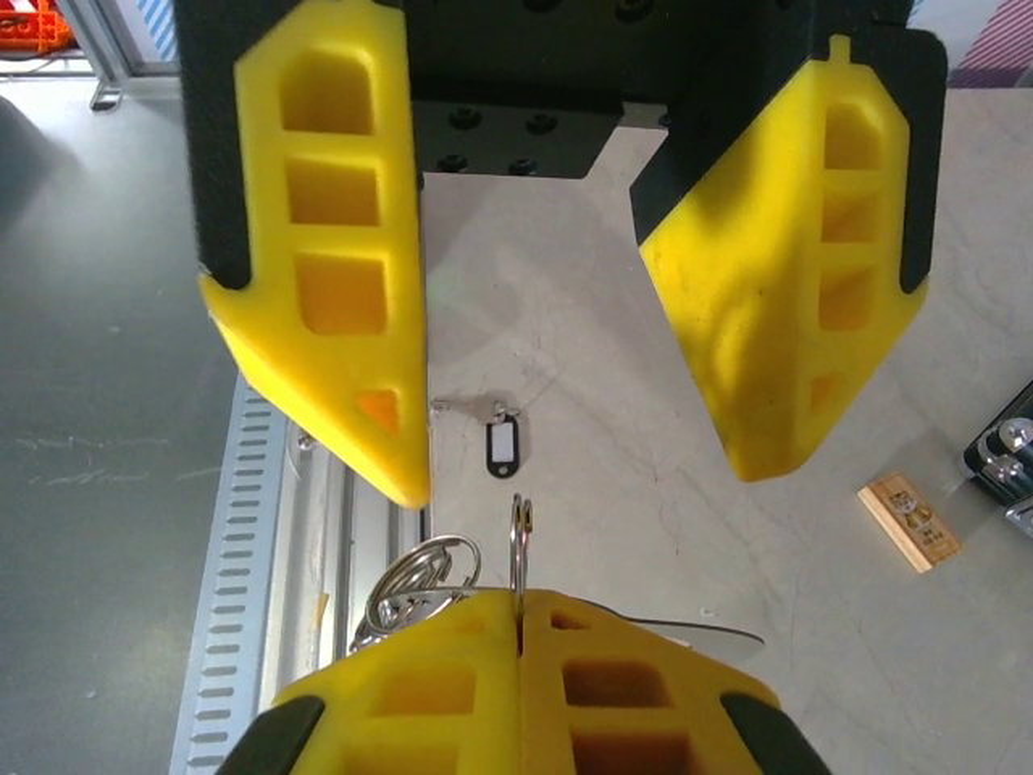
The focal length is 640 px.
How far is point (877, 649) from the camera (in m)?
0.372
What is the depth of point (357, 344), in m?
0.080
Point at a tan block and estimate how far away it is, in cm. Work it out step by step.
Pixel: (907, 520)
Edges: (889, 536), (929, 505)
Apparent span = √((929 - 889)² + (536 - 505)²) = 51 px
Actual span ≈ 3.3 cm
Depth = focal length · actual span / apparent span = 640 · 3.3 / 51 = 41.4 cm
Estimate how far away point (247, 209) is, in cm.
7.5
